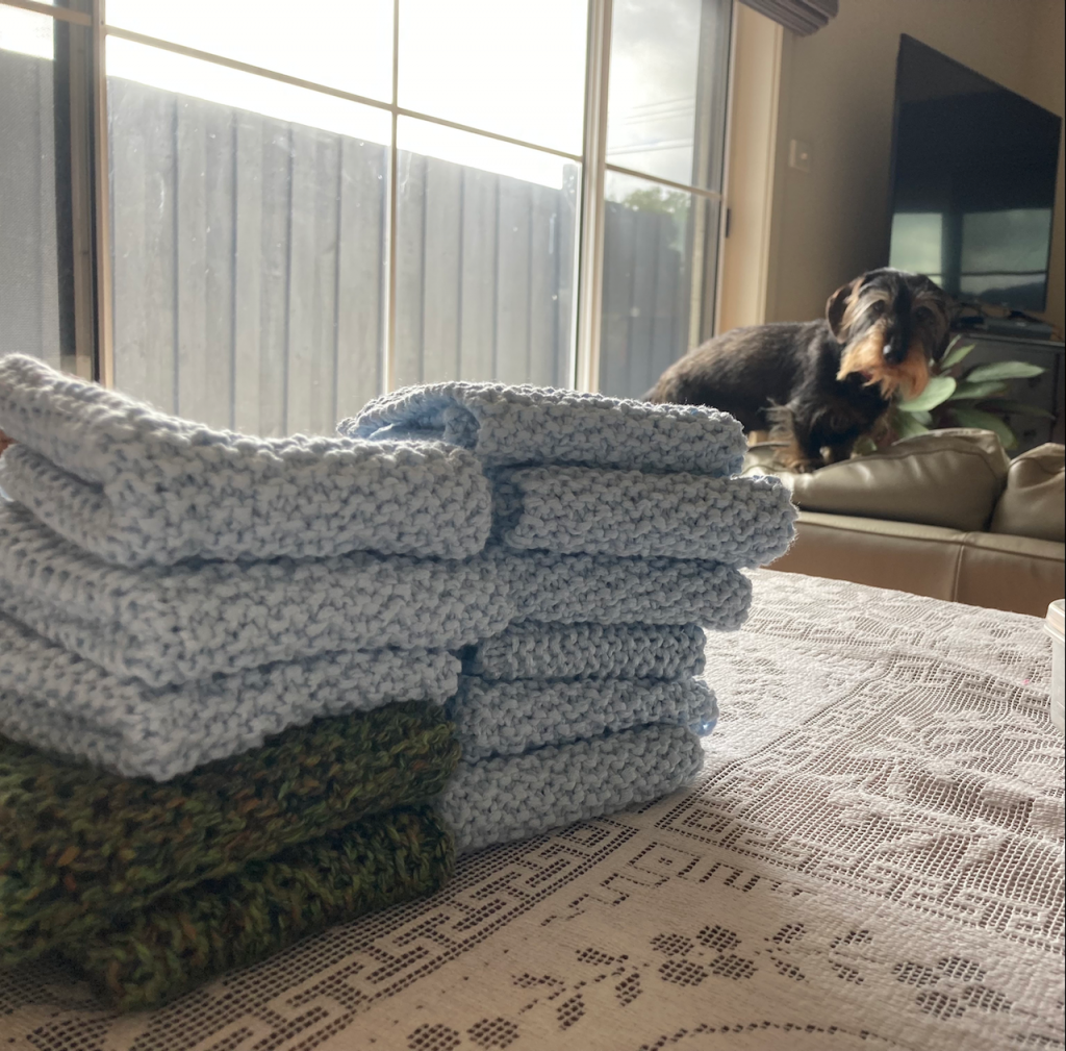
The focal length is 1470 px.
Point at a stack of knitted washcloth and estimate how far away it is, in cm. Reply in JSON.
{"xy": [590, 595], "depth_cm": 47.8}
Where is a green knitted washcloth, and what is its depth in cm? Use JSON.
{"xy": [268, 908], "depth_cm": 42.7}
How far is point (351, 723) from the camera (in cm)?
44.4
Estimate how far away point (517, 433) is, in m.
0.464
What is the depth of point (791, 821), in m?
0.481
